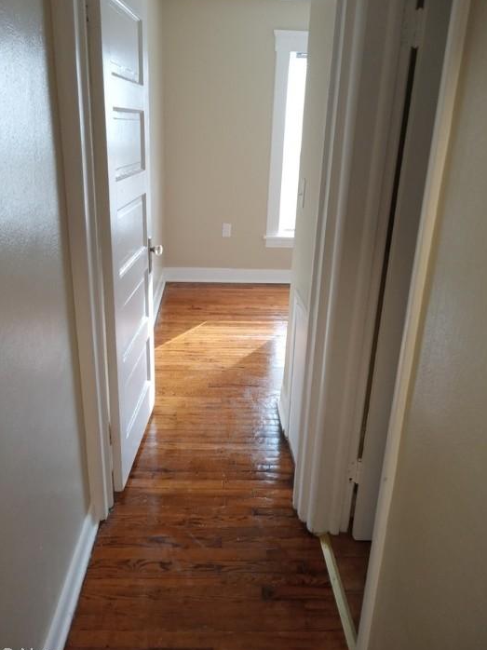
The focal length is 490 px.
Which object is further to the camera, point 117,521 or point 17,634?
point 117,521

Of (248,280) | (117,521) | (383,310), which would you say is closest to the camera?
(383,310)

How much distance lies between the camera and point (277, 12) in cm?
408

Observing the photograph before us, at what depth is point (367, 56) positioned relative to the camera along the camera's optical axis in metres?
1.31

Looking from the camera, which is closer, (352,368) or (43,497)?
(43,497)

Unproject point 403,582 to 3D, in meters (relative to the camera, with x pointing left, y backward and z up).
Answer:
(-0.34, -1.05, -0.54)

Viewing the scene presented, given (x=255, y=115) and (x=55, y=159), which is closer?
(x=55, y=159)

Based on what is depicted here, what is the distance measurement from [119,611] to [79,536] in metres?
0.27

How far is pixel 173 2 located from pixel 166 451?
144 inches

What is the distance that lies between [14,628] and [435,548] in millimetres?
935

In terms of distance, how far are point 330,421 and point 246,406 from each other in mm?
1060

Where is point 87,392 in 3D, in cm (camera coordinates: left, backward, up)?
(53, -166, -23)

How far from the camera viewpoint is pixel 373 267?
151 cm

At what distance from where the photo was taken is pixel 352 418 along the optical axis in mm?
1699

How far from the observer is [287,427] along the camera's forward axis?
2398 millimetres

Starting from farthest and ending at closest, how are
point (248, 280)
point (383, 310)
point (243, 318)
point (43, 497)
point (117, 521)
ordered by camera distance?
point (248, 280)
point (243, 318)
point (117, 521)
point (383, 310)
point (43, 497)

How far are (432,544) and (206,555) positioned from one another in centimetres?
106

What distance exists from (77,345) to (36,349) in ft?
1.22

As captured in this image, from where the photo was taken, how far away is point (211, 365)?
125 inches

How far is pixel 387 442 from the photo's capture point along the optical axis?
1.11 meters

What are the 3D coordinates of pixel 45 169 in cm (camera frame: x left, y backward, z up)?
(51, -126, 40)

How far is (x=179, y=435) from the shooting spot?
8.00ft

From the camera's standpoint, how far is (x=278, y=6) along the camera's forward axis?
4.06 metres
